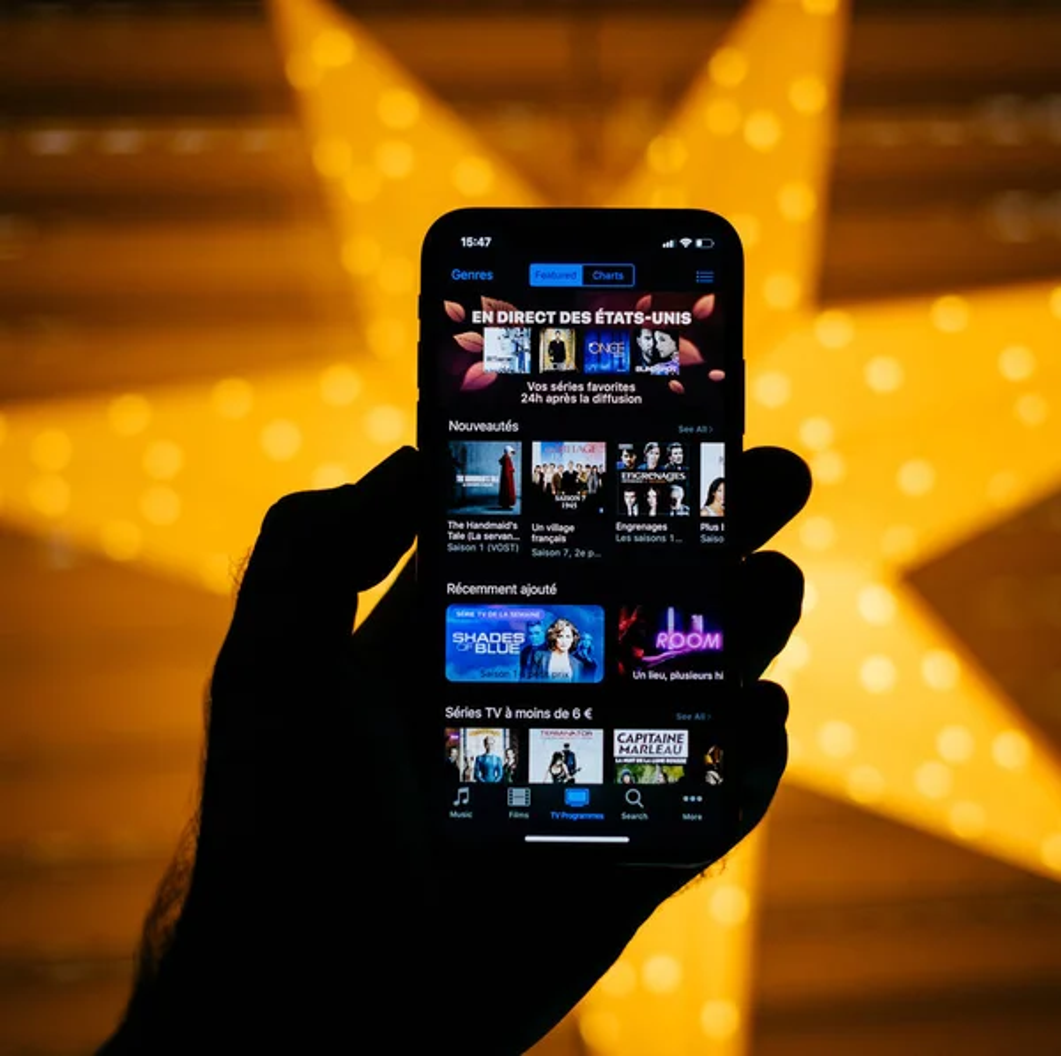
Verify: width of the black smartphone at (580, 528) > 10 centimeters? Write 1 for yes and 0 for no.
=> 0
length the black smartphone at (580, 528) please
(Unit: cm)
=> 14.1
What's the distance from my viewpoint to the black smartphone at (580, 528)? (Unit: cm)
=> 34.1
